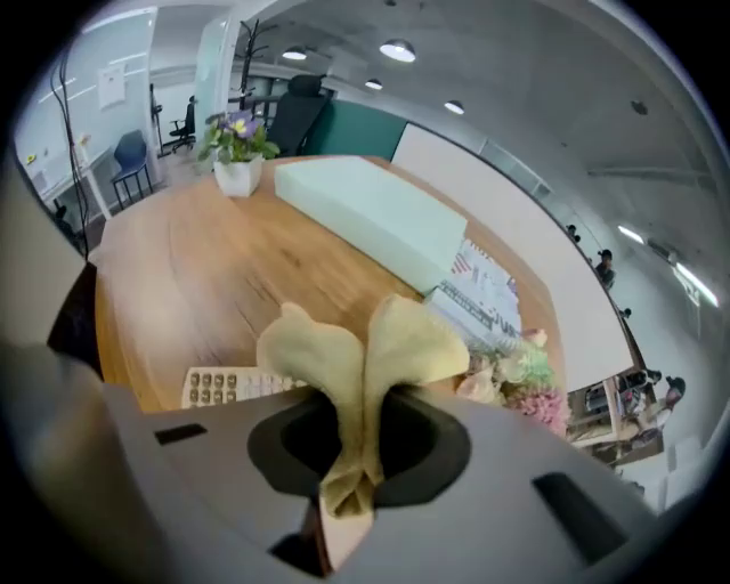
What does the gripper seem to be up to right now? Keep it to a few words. hovering over desk, apparently not holding anything
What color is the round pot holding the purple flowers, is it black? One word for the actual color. White
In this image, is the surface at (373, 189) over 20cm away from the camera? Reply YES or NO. YES.
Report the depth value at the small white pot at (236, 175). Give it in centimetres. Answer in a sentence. The distance from the camera to the small white pot at (236, 175) comes out to 22cm.
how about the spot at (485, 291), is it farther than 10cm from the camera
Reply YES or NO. YES.
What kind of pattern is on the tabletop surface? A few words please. brown wood grain
